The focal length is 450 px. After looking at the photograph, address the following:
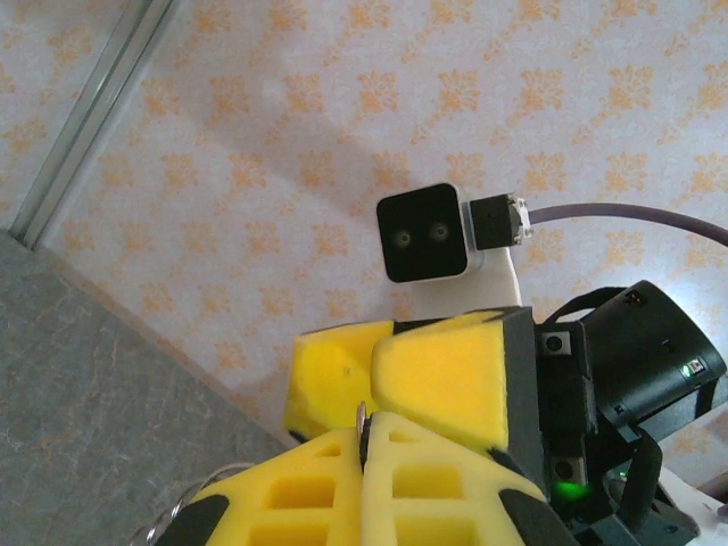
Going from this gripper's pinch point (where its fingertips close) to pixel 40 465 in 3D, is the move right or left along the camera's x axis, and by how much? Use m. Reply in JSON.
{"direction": "left", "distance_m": 0.313}

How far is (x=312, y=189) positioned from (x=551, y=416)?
1.560 ft

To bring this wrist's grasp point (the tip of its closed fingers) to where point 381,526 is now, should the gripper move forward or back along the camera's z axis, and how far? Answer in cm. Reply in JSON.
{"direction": "back", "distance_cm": 3.8}

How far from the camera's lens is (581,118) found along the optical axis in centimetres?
51.6

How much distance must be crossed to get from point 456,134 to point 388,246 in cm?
38.1

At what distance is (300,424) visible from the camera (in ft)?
0.460

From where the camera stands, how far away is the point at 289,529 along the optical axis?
5.8cm

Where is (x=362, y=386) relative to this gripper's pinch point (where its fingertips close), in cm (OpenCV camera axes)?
(0.0, 0.3, 5.7)

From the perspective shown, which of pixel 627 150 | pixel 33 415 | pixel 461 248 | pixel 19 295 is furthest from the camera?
pixel 19 295

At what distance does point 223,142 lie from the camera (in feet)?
1.912

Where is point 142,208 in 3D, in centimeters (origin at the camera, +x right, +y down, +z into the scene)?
(-30.5, -9.2, 62.8)

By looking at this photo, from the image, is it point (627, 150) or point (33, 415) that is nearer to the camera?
point (33, 415)

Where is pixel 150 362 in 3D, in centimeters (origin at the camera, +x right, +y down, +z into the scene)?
(-28.9, 12.3, 61.9)

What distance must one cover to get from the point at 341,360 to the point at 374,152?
1.494ft

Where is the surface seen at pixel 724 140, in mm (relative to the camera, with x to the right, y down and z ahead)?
(414, -151, 502)

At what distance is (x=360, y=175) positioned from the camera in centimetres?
57.4

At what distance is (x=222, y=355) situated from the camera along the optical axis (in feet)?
2.273

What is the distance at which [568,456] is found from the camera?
15.8cm

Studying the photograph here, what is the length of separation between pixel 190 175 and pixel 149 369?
270mm

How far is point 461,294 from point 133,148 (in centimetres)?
55.6

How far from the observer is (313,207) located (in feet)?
1.957

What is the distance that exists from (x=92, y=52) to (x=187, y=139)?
13.7cm

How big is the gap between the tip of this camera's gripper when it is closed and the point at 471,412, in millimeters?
32

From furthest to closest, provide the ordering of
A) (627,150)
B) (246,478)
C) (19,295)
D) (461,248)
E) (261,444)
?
(261,444)
(19,295)
(627,150)
(461,248)
(246,478)

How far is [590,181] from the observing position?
53.8cm

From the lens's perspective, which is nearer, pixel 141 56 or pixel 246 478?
pixel 246 478
